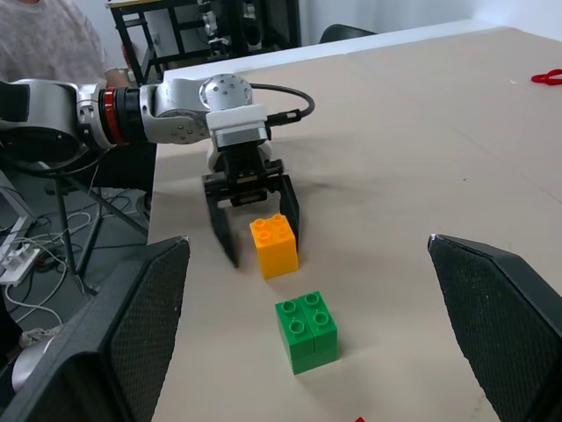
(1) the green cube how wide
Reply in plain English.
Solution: The width of the green cube is 3.2 cm.
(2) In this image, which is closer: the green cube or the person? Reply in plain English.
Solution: Looking at the green cube and the person, what sits nearer the lens is the green cube.
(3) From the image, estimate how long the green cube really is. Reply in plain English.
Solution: End to end, the green cube spans about 4.5 cm.
